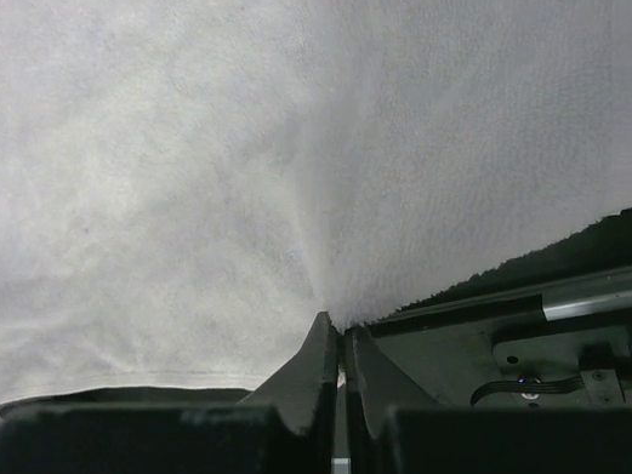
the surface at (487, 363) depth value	27.3 cm.
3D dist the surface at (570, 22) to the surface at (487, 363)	18.6 cm.
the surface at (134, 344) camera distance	37.1 cm.
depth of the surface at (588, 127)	17.6 cm.
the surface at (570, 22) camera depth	16.8 cm.
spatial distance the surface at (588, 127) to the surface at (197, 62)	17.8 cm.
